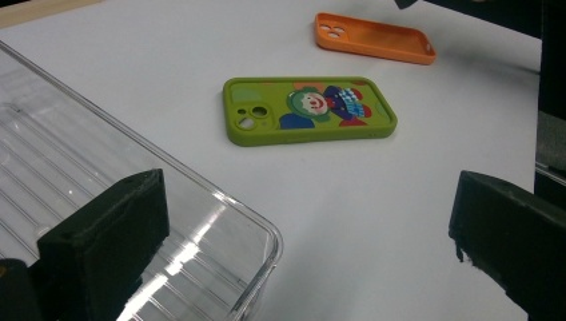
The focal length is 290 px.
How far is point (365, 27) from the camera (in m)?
0.389
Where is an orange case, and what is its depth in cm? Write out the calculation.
Position in the image: (350, 35)
Edges: (315, 29), (433, 48)
Apparent size = √((433 − 315)² + (48 − 29)²) = 120 px
True size ≈ 15.6 cm
Depth = focal length × true size / apparent size = 290 × 15.6 / 120 = 37.7 cm
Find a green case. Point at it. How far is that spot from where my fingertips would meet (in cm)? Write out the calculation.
Where the fingertips would meet: at (307, 179), depth ≈ 11.4 cm
Green case: at (298, 110), depth ≈ 25.2 cm
Forward = object depth − fingertip depth = 25.2 − 11.4 = 13.8 cm
Right of the fingertips ≈ 0.4 cm
Down from the fingertips ≈ -5.1 cm
Distance = √(forward² + right² + down²) = √(13.8² + 0.4² + (-5.1)²) = 14.7 cm
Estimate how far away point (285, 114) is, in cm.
24.6
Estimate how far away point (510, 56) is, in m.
0.407
